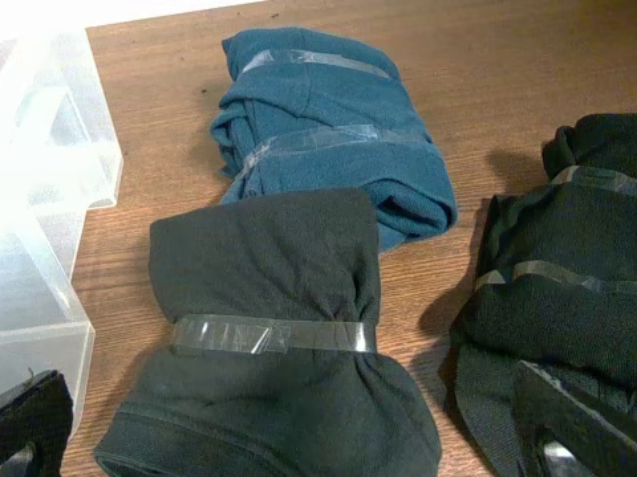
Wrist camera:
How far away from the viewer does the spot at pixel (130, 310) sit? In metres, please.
0.247 m.

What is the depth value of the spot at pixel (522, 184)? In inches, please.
12.6 in.

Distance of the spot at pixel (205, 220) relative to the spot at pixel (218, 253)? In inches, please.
0.8 in.

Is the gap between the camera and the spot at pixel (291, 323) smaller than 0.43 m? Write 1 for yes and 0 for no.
1

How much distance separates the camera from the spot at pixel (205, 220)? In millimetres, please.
220 mm.

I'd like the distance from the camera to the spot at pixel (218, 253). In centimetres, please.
21.1 cm.

